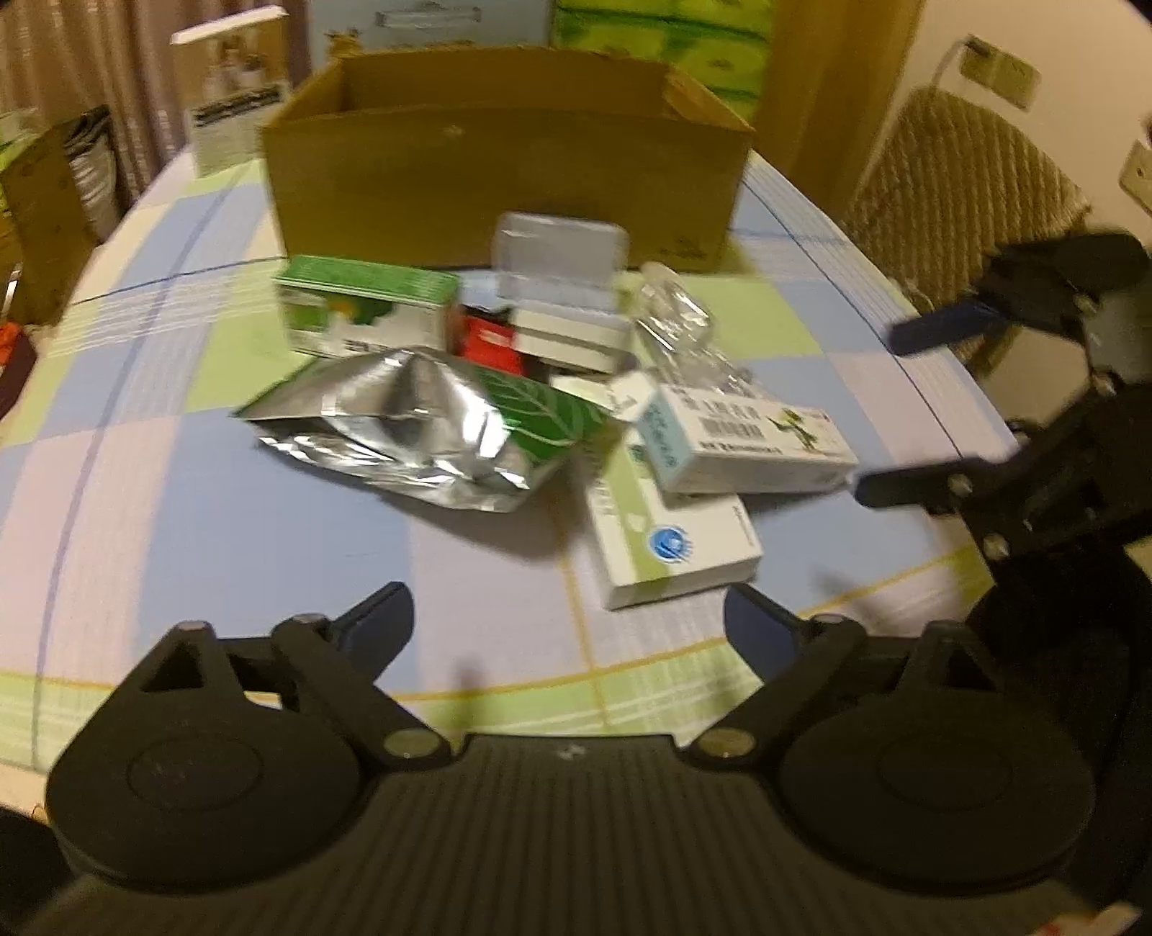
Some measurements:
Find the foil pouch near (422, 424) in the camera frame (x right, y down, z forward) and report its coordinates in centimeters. (-6.7, -1.6, 23.7)
